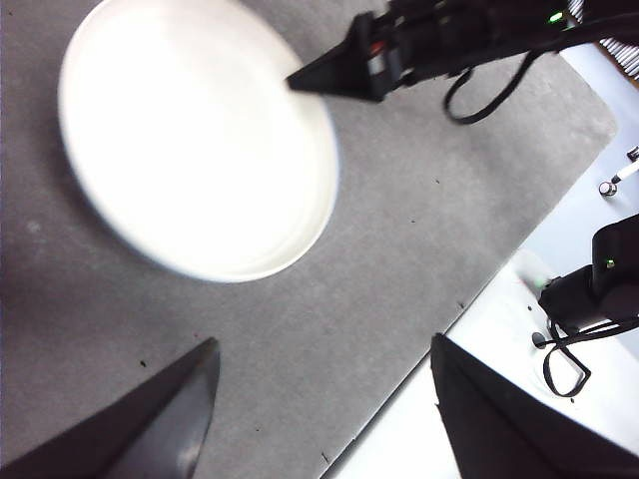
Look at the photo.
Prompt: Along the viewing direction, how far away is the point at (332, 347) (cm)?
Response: 40.6 centimetres

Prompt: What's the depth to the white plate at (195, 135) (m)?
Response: 0.339 metres

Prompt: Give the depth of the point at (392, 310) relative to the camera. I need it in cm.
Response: 45.0 centimetres

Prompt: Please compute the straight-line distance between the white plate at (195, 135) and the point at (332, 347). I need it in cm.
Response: 21.4 centimetres

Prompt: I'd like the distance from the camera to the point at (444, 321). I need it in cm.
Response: 47.1 centimetres

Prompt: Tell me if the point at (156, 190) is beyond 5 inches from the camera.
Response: yep

